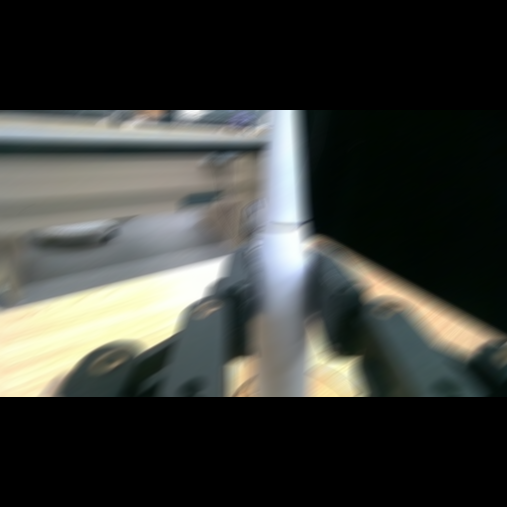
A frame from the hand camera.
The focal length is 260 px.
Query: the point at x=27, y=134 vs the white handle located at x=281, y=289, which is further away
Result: point at x=27, y=134
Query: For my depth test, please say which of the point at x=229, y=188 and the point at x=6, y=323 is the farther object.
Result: point at x=229, y=188
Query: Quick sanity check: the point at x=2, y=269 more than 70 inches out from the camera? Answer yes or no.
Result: no
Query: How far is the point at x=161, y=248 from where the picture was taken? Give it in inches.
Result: 63.7
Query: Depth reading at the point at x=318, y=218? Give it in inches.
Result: 54.0
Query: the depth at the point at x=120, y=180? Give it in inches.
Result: 45.1
